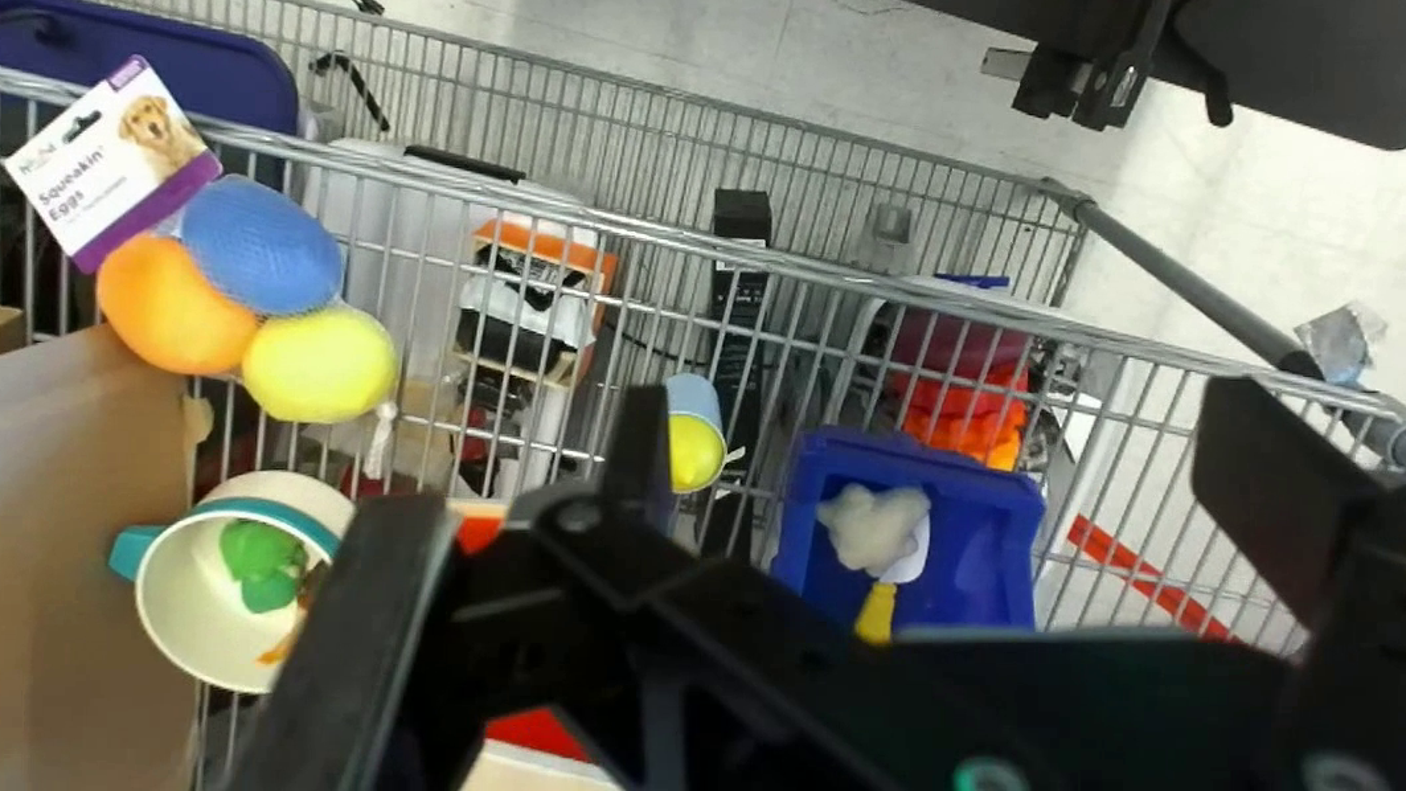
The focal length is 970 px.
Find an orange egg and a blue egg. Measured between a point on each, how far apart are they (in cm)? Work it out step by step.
Orange egg: pixel (175, 308), depth ≈ 50.9 cm
Blue egg: pixel (262, 242), depth ≈ 50.0 cm
Offset across the image ≈ 6.1 cm
Depth offset = 50.9 - 50.0 = 0.9 cm
Straight-line distance = sqrt(offset across the image^2 + depth offset^2) = sqrt(6.1^2 + 0.9^2) = 6.2 cm
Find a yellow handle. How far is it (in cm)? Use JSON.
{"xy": [878, 611], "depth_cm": 61.9}
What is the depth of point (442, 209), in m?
0.975
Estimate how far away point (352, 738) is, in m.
0.081
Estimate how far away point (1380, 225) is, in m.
1.345
